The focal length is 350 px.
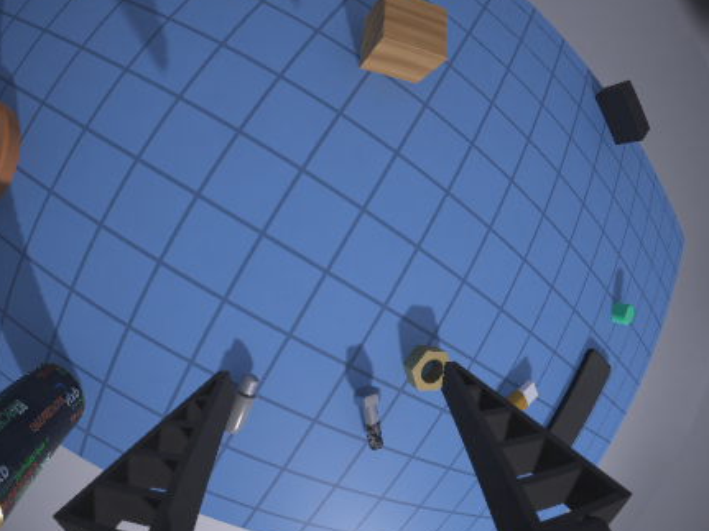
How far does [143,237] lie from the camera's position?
0.201 meters

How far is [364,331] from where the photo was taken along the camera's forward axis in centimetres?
25.4

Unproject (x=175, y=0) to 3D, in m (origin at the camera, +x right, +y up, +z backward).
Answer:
(-0.133, 0.206, -0.189)

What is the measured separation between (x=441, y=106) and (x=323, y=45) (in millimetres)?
106

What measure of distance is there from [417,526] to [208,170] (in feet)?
1.263

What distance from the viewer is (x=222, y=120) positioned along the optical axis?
0.694ft

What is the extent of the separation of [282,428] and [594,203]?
15.42 inches

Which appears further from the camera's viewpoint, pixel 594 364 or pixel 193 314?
pixel 594 364

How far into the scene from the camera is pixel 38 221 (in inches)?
6.84

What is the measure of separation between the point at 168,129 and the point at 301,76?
3.97 inches

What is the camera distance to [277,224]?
229mm

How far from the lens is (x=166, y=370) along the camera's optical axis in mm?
211

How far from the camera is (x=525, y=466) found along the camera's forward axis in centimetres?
9.5

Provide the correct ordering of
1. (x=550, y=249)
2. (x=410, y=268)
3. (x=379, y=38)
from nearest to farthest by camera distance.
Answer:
(x=379, y=38) < (x=410, y=268) < (x=550, y=249)

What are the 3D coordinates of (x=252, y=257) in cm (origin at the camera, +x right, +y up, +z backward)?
(-6.8, 0.6, -22.5)

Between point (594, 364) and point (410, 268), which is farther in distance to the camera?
point (594, 364)

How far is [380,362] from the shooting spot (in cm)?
26.0
